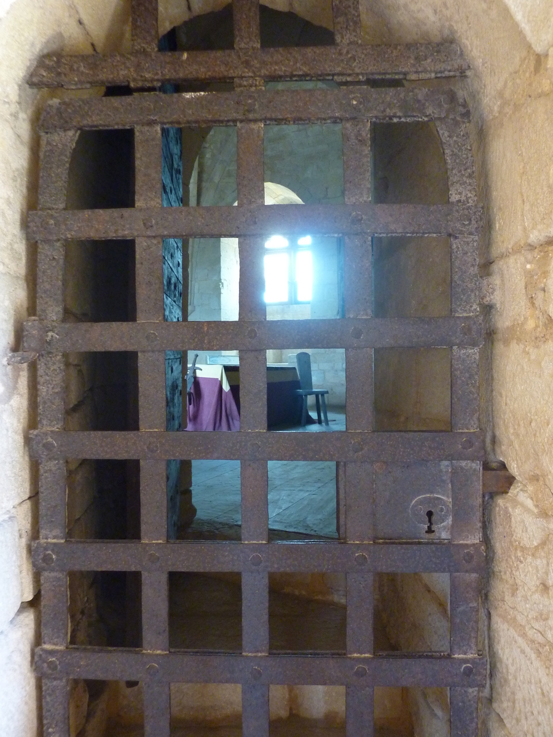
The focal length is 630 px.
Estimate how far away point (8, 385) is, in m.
1.19
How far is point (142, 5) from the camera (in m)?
1.27
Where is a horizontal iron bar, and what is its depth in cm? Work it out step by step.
Position in the image: (251, 334)
Edge pixels: (23, 338), (480, 330)
Apparent size = sqrt((480 - 23)^2 + (338 - 330)^2) = 457 px
True size: about 89.1 cm
Distance = focal length * true size / apparent size = 630 * 89.1 / 457 = 122.8 cm
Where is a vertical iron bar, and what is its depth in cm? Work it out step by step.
Position in the image: (54, 417)
Edge pixels: (50, 135), (50, 736)
Apparent size = 736 - 135 = 601 px
True size: about 119.3 cm
Distance = focal length * true size / apparent size = 630 * 119.3 / 601 = 125.1 cm
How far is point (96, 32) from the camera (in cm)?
130.0
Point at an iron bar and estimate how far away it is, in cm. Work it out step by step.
Position in the image: (259, 220)
Edge pixels: (27, 223), (480, 216)
Apparent size = sqrt((480 - 27)^2 + (223 - 216)^2) = 453 px
True size: about 89.0 cm
Distance = focal length * true size / apparent size = 630 * 89.0 / 453 = 123.8 cm
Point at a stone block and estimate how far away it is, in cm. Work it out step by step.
Position in the image: (25, 545)
Edge pixels: (27, 499), (28, 600)
Apparent size = sqrt((28 - 27)^2 + (600 - 499)^2) = 101 px
True size: about 20.2 cm
Distance = focal length * true size / apparent size = 630 * 20.2 / 101 = 126.0 cm
